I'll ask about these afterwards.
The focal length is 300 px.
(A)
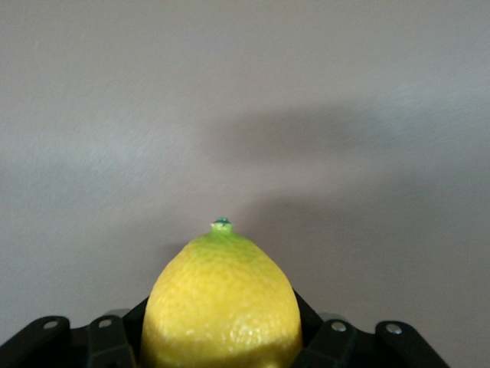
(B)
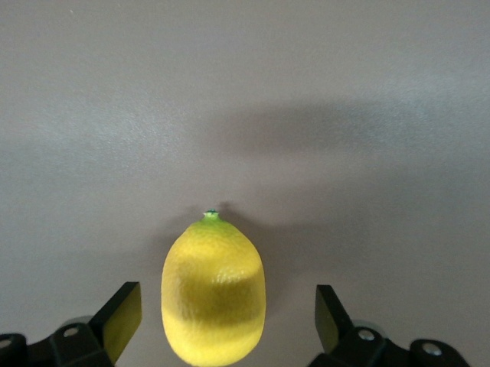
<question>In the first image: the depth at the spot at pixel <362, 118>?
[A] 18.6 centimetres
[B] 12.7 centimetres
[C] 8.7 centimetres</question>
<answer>[A]</answer>
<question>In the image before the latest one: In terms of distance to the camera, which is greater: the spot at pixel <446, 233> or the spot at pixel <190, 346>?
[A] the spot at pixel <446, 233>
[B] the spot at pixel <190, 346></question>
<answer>[A]</answer>
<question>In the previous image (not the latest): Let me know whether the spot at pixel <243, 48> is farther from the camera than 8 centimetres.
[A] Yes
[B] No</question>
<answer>[A]</answer>
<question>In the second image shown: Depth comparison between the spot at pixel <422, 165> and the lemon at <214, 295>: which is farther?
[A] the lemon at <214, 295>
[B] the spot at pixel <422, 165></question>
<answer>[B]</answer>
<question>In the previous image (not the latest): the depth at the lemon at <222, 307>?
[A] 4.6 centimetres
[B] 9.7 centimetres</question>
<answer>[B]</answer>
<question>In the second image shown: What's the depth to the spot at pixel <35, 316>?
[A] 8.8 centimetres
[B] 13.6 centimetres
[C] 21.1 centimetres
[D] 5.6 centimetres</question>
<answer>[C]</answer>
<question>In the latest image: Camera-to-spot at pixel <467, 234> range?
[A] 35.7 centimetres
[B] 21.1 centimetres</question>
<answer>[B]</answer>
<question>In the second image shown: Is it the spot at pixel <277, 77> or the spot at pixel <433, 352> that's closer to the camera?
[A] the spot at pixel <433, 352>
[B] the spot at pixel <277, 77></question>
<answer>[A]</answer>
